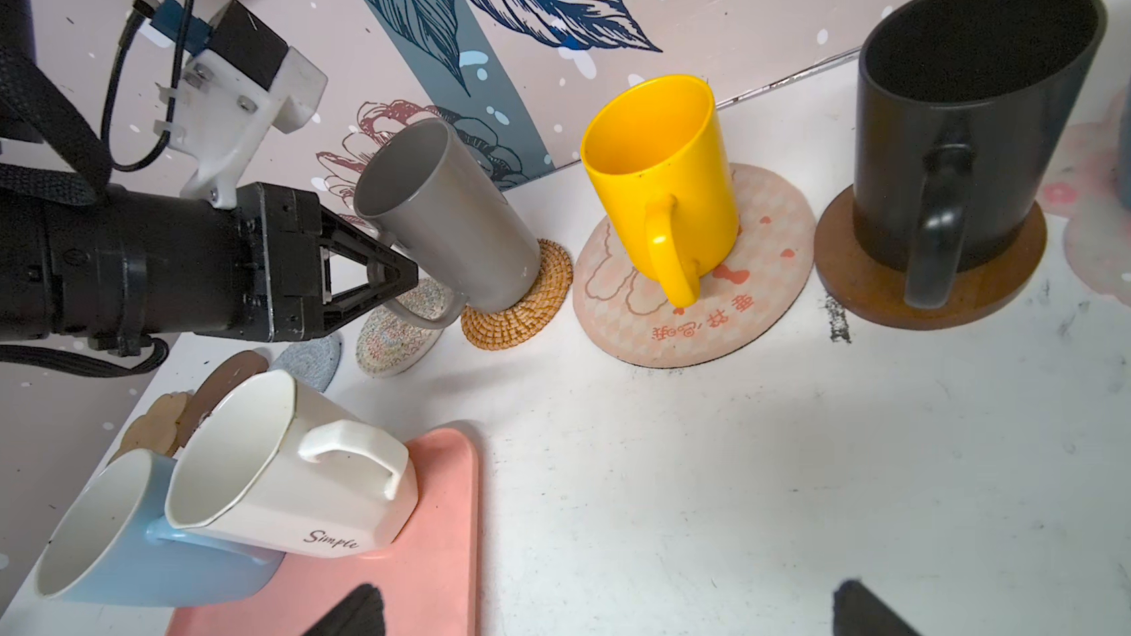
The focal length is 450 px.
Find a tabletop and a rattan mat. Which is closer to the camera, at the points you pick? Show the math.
Tabletop: pixel (733, 507), depth ≈ 23.4 cm
Rattan mat: pixel (529, 305), depth ≈ 36.6 cm
Compare the depths: 23.4 < 36.6
Closer: tabletop
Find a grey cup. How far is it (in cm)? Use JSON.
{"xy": [446, 222], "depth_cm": 28.9}
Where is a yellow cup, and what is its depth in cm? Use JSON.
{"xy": [656, 173], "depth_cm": 23.7}
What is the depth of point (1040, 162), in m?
0.190
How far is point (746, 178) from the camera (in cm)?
34.5
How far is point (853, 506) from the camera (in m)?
0.213
